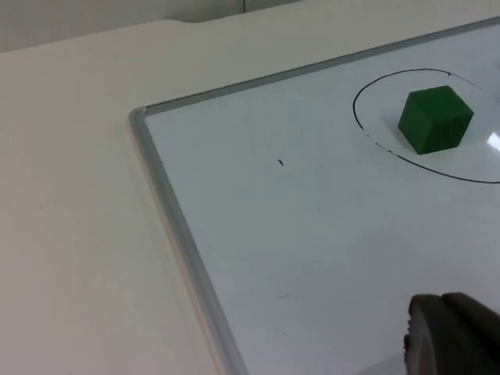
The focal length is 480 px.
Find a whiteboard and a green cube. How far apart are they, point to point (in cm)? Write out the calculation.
Whiteboard: at (311, 219), depth ≈ 47.5 cm
Green cube: at (436, 117), depth ≈ 49.8 cm
Offset in the image plane ≈ 16.7 cm
Depth offset = 49.8 - 47.5 = 2.3 cm
Straight-line distance = √(offset in the image plane² + depth offset²) = √(16.7² + 2.3²) = 16.9 cm
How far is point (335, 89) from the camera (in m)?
0.611
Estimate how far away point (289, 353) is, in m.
0.385
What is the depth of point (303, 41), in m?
0.692
